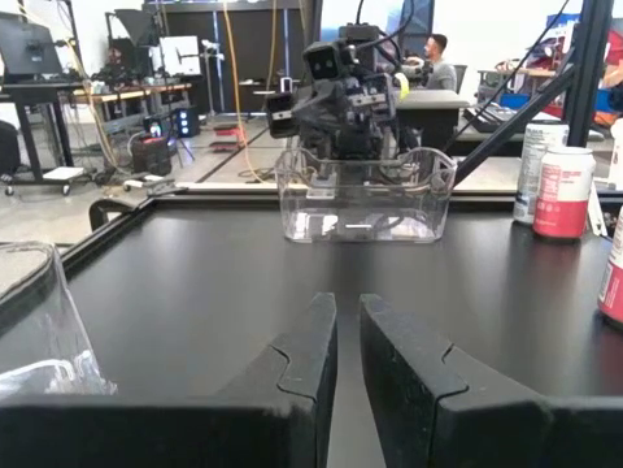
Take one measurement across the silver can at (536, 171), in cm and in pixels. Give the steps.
True size ≈ 15.5 cm
Endpoints: (524, 223), (548, 123)
Apparent size = sqrt((548 - 524)^2 + (223 - 123)^2) = 103 px
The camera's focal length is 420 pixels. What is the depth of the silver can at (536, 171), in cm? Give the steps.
Distance = focal length * true size / apparent size = 420 * 15.5 / 103 = 63.2 cm
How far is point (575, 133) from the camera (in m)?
0.689
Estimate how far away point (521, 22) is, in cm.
355.2
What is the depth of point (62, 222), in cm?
308.3
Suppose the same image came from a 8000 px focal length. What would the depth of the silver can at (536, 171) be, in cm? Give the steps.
Distance = focal length * true size / apparent size = 8000 * 15.5 / 103 = 1203.9 cm
